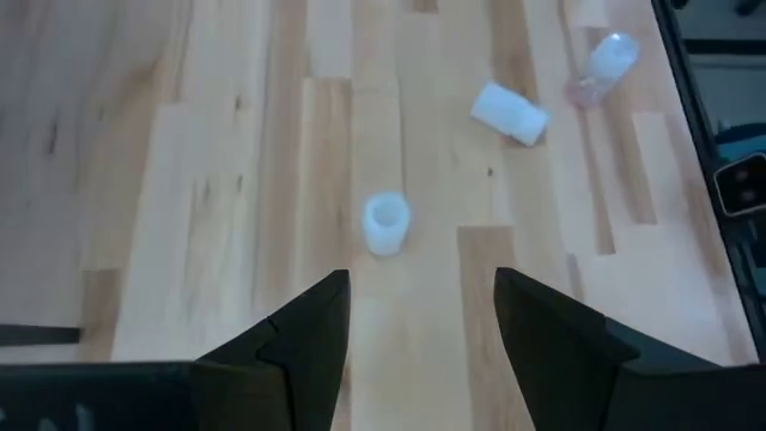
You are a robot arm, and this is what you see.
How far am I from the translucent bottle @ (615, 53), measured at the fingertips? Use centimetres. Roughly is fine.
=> 31 centimetres.
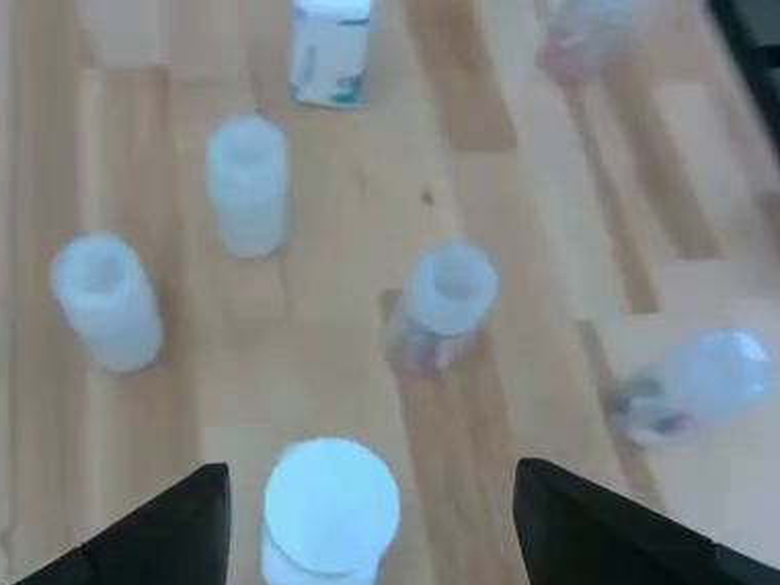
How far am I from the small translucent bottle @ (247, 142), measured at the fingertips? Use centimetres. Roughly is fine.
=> 19 centimetres.
